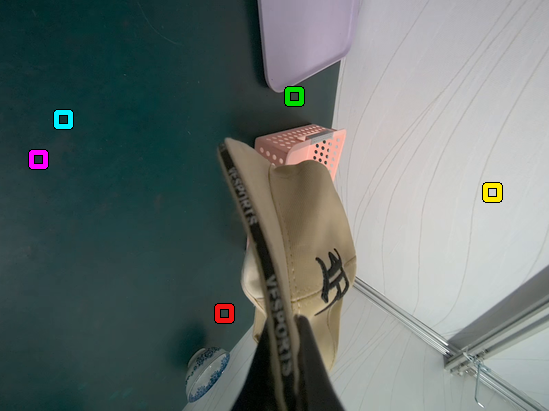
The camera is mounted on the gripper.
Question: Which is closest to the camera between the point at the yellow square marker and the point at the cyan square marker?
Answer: the point at the cyan square marker

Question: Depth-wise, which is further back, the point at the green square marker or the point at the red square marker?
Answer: the point at the red square marker

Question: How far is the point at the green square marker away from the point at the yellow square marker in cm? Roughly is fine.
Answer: 44 cm

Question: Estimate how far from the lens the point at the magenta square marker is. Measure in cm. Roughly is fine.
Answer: 22 cm

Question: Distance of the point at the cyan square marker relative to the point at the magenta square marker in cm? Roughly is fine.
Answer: 4 cm

